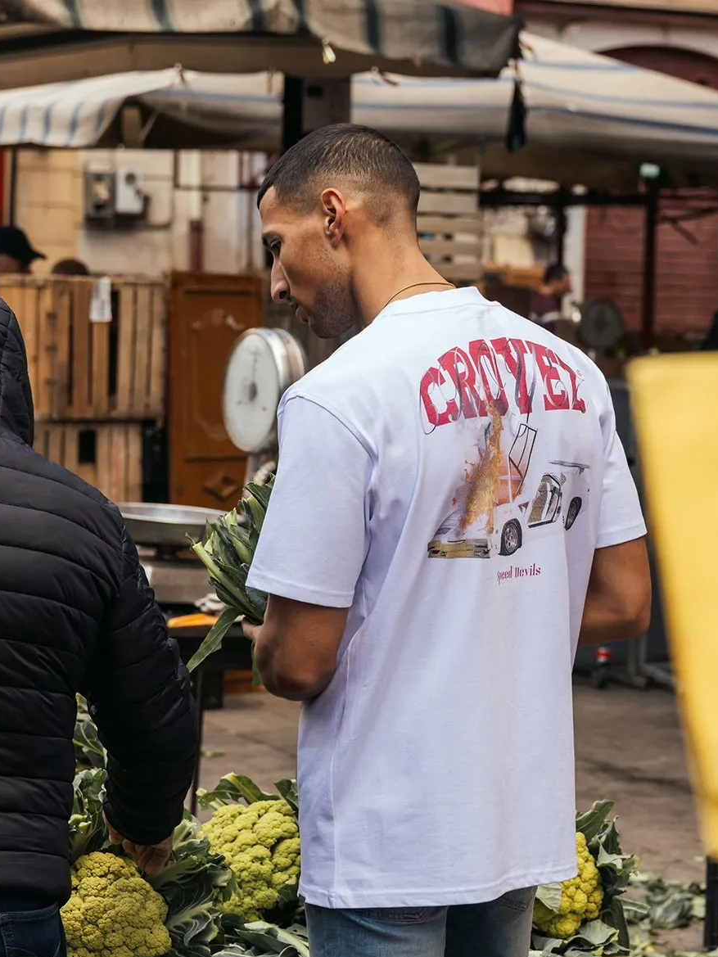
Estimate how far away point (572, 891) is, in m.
3.484
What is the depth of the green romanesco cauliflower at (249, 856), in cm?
341.0
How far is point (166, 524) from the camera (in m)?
5.285
